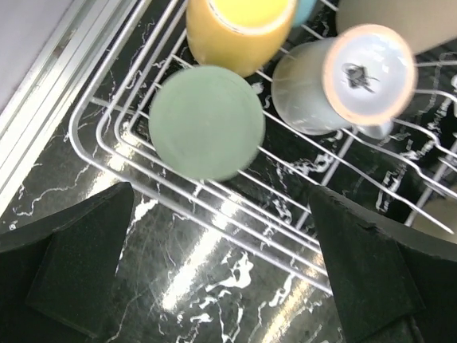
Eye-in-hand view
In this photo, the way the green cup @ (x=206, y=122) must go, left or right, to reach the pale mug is right.
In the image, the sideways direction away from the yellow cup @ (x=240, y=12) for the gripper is left.
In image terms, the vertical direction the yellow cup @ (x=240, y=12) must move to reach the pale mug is down.
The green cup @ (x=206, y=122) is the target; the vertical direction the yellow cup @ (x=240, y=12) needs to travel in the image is down.
